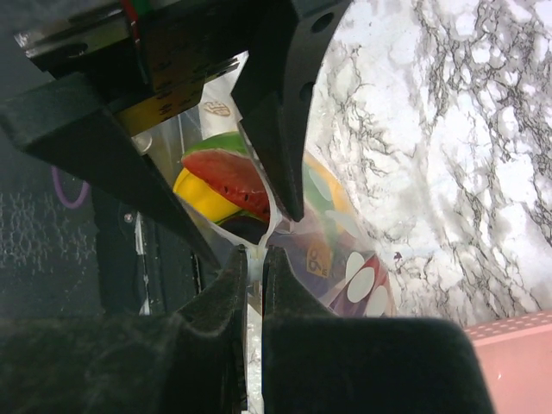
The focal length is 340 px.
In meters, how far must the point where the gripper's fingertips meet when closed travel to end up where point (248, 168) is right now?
0.109

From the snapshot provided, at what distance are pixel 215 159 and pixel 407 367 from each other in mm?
237

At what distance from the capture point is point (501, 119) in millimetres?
395

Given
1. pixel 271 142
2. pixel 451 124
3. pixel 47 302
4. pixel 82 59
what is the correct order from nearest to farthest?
pixel 82 59, pixel 271 142, pixel 451 124, pixel 47 302

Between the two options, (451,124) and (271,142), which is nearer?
(271,142)

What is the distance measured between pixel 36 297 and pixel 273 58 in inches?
18.64

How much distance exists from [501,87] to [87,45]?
45.8cm

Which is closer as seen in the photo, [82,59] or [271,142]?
[82,59]

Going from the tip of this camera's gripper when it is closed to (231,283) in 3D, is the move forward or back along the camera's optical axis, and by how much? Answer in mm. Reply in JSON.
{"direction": "back", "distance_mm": 51}

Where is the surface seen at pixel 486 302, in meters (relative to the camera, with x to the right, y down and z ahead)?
(0.228, 0.102, 0.368)

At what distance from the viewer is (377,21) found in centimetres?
43.2

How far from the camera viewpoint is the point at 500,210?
0.380 m

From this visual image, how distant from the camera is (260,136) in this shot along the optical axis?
155 mm

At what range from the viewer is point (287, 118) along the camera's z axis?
13.4 cm

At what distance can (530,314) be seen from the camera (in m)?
0.351

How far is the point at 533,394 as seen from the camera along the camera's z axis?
0.347 meters

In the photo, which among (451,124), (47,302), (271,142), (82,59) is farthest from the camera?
(47,302)

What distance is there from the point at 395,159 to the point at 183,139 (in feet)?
0.880

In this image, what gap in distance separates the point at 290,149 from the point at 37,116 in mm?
93

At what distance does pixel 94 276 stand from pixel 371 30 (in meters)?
0.473

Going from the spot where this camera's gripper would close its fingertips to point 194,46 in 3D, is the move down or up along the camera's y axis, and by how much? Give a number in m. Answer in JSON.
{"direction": "up", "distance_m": 0.072}

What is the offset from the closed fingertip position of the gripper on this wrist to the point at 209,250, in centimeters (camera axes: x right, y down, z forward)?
(-2.7, 0.0, 1.2)

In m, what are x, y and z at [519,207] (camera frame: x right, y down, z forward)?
(0.273, -0.002, 0.378)

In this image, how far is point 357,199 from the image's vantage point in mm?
400

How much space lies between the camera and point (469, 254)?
37.7 centimetres

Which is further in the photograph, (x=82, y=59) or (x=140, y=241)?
(x=140, y=241)

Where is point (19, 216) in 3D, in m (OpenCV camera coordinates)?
(-0.350, 0.010, 0.451)
